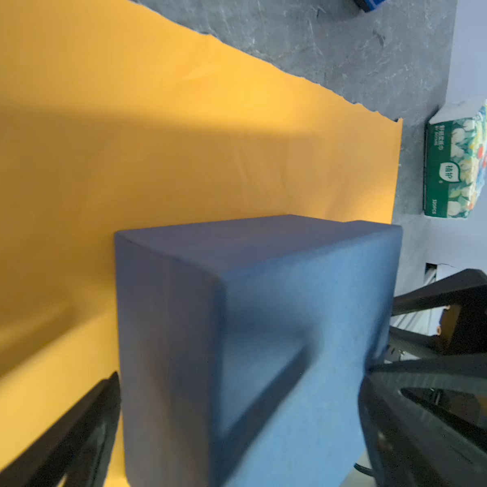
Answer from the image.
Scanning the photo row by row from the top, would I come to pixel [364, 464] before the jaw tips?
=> no
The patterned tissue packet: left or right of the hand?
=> right
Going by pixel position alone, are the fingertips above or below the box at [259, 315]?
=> below
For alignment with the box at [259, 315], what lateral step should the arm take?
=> right 0.3 inches
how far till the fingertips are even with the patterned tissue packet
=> about 12.4 inches
